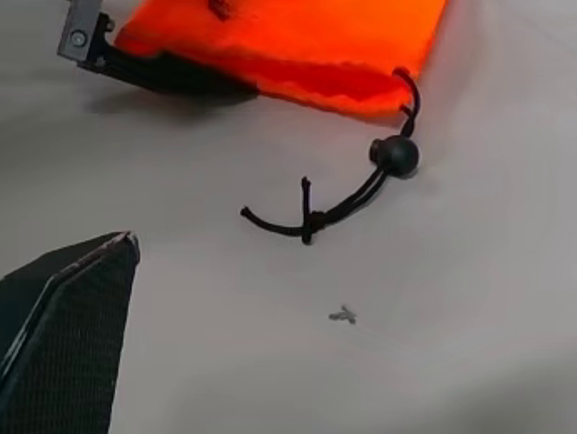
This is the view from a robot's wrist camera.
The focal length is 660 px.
Out of the spot at (47, 384) and the spot at (547, 102), closest to the camera is the spot at (47, 384).
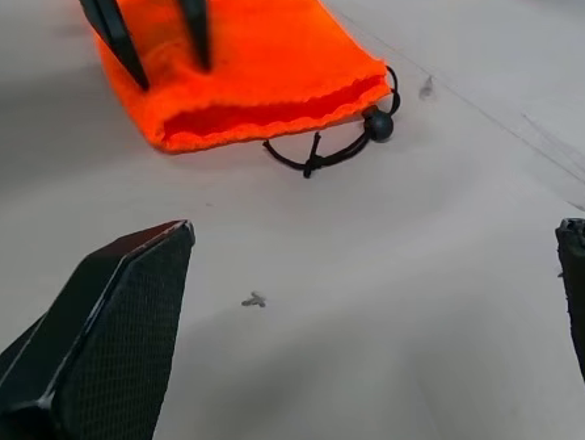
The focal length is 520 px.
Out of the spot at (362, 369) and the spot at (513, 126), closest to the camera is the spot at (362, 369).
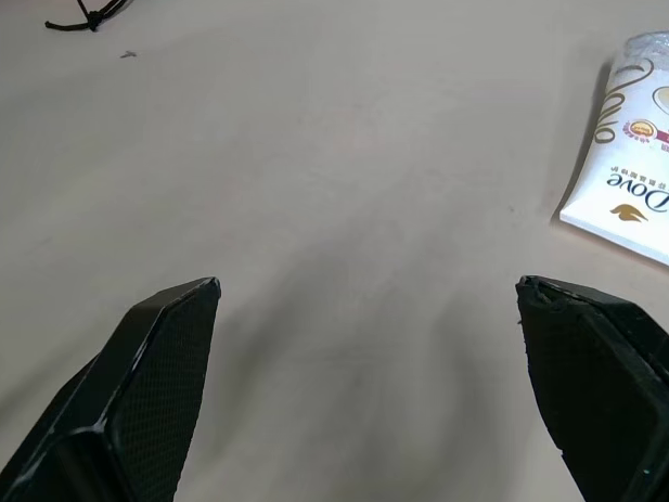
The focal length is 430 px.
Out of the spot at (334, 128) and the spot at (265, 247), closest to the camera is the spot at (265, 247).
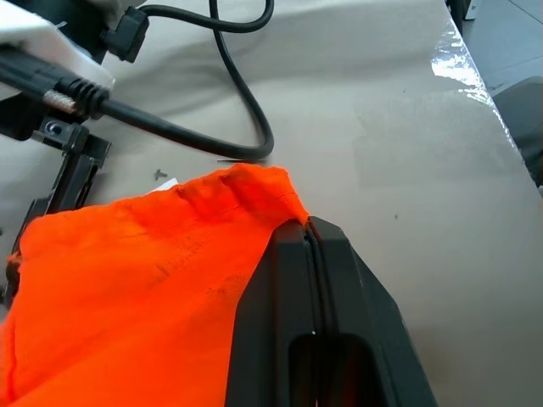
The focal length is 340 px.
Out of the spot at (330, 106) and the spot at (242, 178), closest to the camera is the spot at (242, 178).
